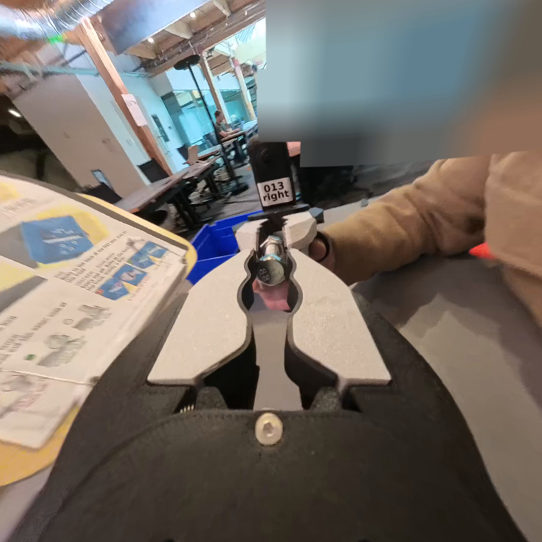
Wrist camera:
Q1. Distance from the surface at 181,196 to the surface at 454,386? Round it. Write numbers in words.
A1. Three hundred fifty-five centimetres.

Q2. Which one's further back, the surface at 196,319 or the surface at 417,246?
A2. The surface at 417,246.

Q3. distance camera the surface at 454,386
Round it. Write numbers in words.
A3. Twenty-seven centimetres.

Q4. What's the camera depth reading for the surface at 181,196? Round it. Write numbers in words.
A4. Three hundred twenty-five centimetres.

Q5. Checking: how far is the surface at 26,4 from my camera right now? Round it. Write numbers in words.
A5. Three hundred two centimetres.

